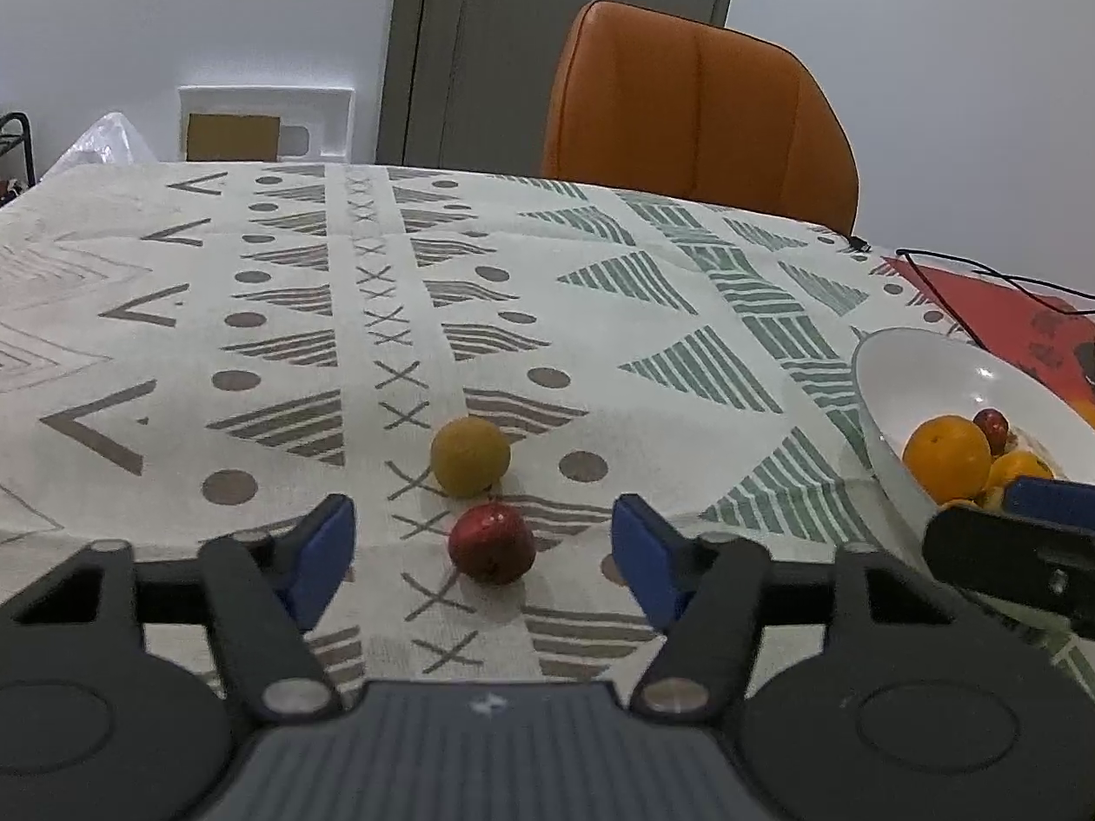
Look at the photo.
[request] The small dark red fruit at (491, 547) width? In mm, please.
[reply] 24 mm.
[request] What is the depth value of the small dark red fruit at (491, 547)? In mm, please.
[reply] 179 mm.
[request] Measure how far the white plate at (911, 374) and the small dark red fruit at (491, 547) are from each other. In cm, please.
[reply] 25.1 cm.
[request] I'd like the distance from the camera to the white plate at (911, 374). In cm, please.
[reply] 28.8 cm.
